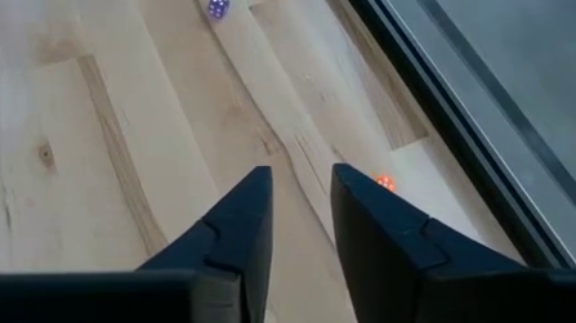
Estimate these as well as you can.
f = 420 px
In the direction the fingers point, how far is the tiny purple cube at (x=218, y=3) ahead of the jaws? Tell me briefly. 25.3 centimetres more.
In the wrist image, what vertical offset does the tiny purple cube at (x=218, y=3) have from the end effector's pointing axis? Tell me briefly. You need 2.4 centimetres up.
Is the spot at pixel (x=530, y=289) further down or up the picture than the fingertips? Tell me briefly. The spot at pixel (x=530, y=289) is further down in the picture.
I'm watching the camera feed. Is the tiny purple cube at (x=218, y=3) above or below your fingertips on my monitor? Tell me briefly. In the photo, the tiny purple cube at (x=218, y=3) is above the fingertips.
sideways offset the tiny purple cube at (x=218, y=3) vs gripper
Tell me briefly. Estimate: 5.2 centimetres to the left.
